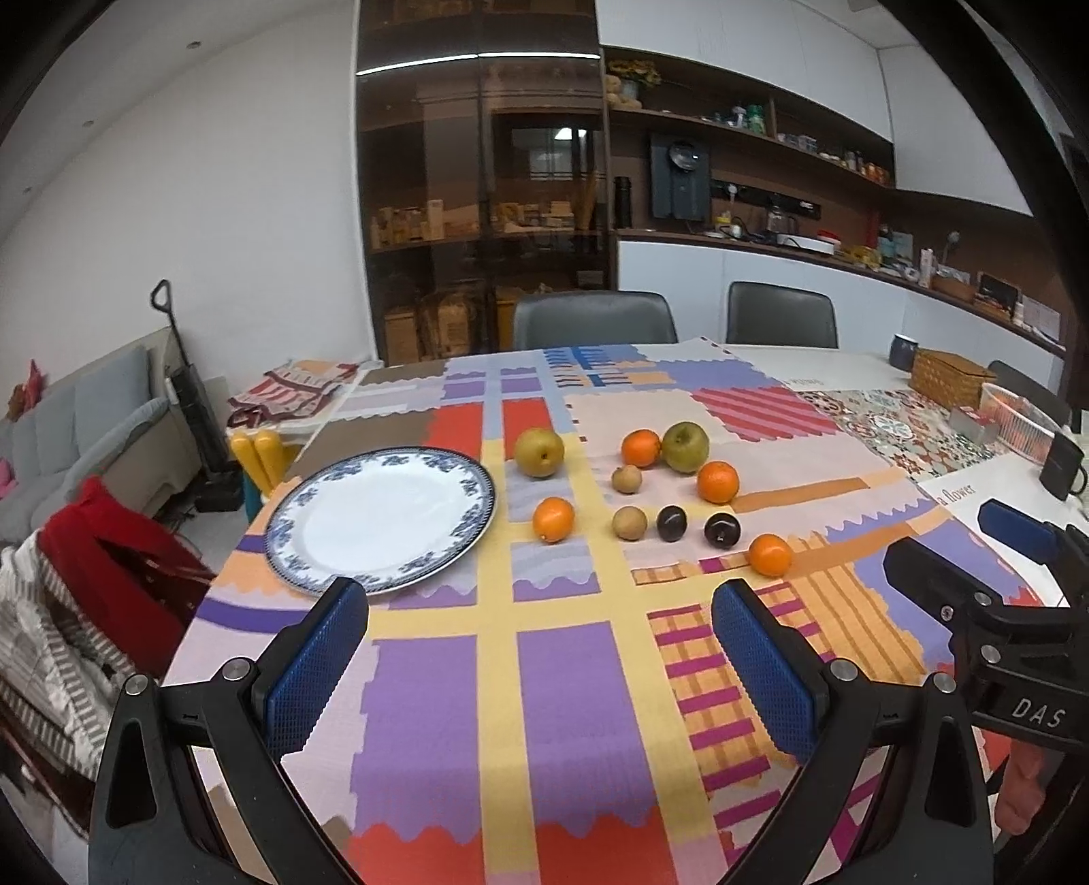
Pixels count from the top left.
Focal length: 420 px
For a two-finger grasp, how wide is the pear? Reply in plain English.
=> Side to side, the width of the pear is about 4.9 centimeters.
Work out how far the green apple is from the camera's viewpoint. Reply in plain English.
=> The depth at the green apple is 38.5 centimeters.
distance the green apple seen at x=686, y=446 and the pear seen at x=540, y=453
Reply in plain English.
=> The 3D distance between the green apple and the pear comes to 14.1 centimeters.
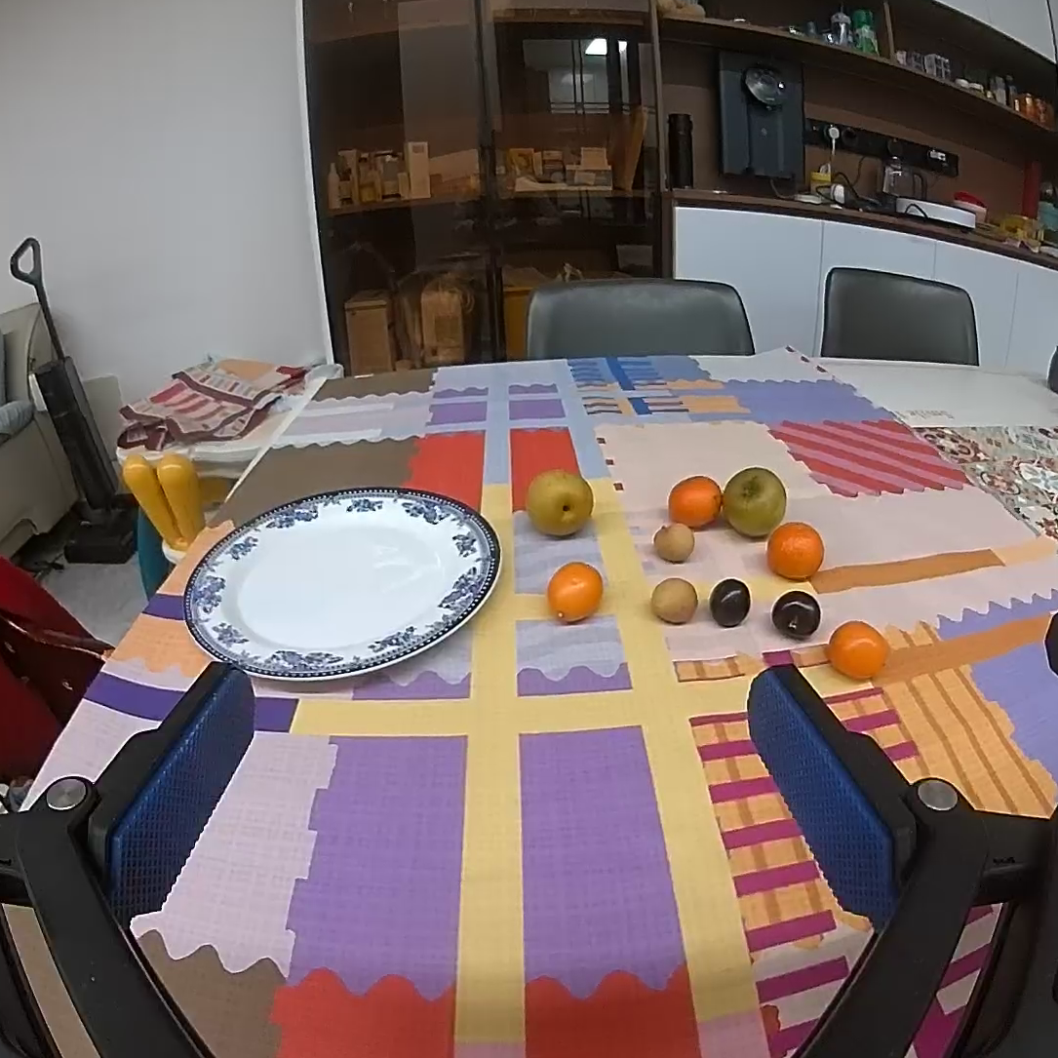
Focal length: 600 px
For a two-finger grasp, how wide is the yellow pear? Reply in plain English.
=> Side to side, the width of the yellow pear is about 4.9 centimeters.
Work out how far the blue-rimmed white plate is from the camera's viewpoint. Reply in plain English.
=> The depth at the blue-rimmed white plate is 32.9 centimeters.
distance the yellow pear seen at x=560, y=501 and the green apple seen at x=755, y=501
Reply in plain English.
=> The 3D distance between the yellow pear and the green apple comes to 14.0 centimeters.
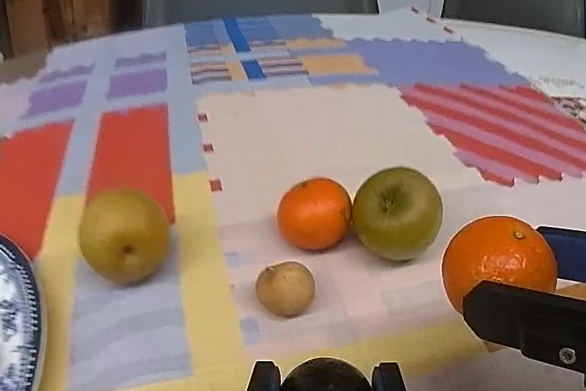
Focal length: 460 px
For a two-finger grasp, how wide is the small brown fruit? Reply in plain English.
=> Side to side, the width of the small brown fruit is about 2.9 centimeters.
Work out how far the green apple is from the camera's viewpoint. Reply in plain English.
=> The depth at the green apple is 22.9 centimeters.
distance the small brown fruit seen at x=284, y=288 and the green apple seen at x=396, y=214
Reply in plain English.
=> The 3D distance between the small brown fruit and the green apple comes to 6.8 centimeters.
